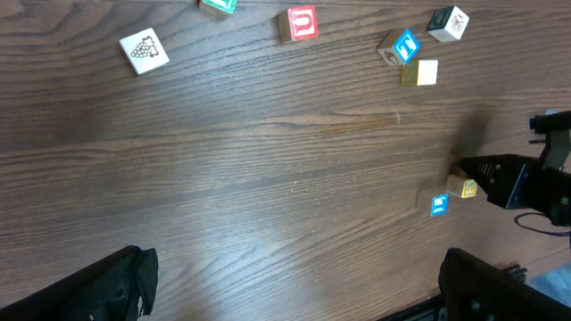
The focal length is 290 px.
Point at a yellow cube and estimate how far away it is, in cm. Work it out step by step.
Position in the image: (419, 74)
Edge pixels: (401, 72), (436, 72)
Size in the image = 436 − 401 = 35 px
Actual size ≈ 4.2 cm
Distance from the camera = focal length × actual size / size in the image = 290 × 4.2 / 35 = 34.8 cm
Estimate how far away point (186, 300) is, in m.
0.36
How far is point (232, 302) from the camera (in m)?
0.39
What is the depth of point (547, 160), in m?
0.36
